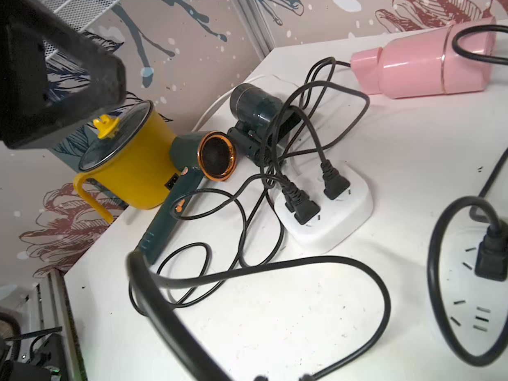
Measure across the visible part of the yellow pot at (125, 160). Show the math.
Physical size ≈ 17.3 cm
Edge pixels: (74, 181), (170, 146)
Apparent size = √((170 − 74)² + (181 − 146)²) = 102 px
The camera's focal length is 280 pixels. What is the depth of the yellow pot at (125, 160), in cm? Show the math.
Depth = focal length × physical size ÷ apparent size = 280 × 17.3 ÷ 102 = 47.5 cm
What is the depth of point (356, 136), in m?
0.386
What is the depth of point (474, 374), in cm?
19.7
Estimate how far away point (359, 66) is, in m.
0.373
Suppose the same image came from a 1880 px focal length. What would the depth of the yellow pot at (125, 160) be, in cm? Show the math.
Depth = focal length × physical size ÷ apparent size = 1880 × 17.3 ÷ 102 = 318.9 cm
